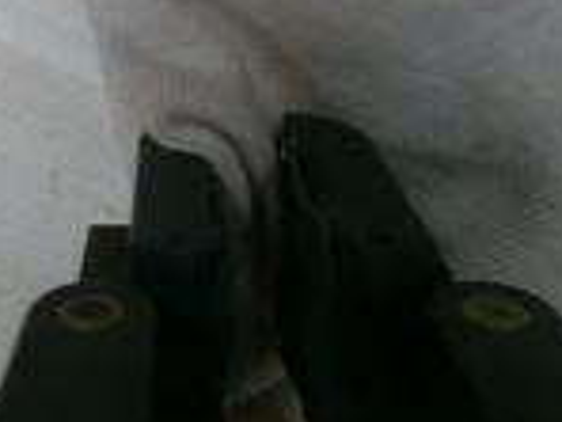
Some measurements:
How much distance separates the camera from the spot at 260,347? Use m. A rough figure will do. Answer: About 0.10 m.
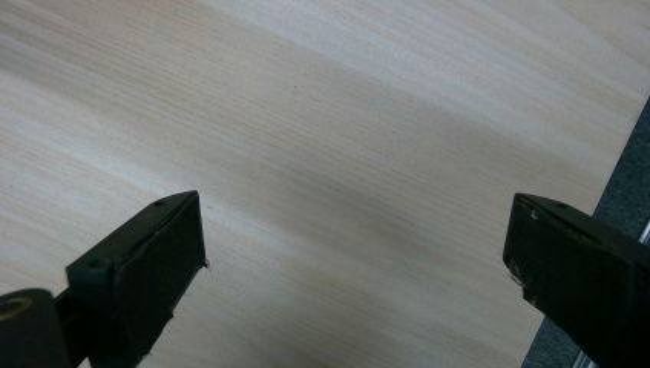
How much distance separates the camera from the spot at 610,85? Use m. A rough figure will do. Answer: About 0.13 m.
